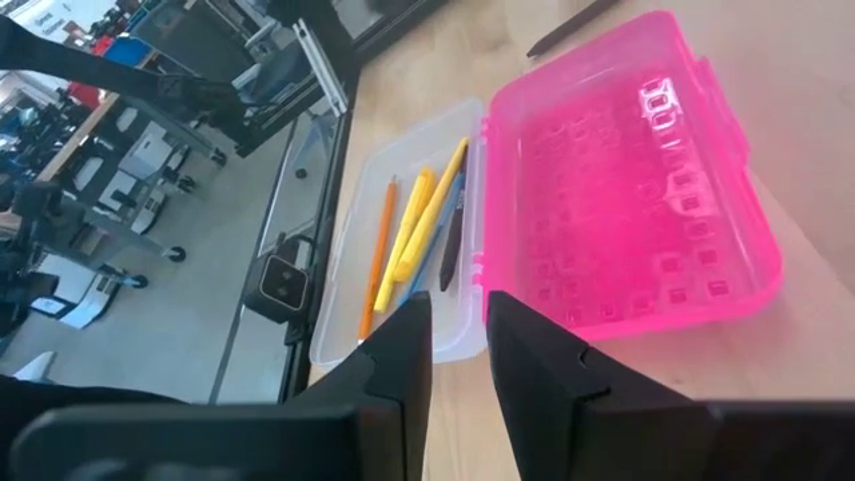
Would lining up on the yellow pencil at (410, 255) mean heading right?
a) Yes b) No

b

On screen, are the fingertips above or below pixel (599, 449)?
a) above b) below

a

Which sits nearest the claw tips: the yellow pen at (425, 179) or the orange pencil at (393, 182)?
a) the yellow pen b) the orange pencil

a

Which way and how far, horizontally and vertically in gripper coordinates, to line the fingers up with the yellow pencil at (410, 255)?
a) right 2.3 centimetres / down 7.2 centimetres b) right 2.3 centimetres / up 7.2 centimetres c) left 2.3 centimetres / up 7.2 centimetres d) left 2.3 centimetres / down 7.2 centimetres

d

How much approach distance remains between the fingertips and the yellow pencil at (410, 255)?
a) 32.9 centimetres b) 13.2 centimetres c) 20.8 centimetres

c

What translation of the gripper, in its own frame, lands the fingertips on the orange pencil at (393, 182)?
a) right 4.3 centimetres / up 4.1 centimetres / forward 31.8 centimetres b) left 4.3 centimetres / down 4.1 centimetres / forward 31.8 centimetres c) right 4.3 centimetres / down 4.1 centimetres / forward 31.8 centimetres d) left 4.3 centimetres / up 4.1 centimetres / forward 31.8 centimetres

b

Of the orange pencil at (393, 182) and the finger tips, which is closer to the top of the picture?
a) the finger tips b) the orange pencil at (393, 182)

b

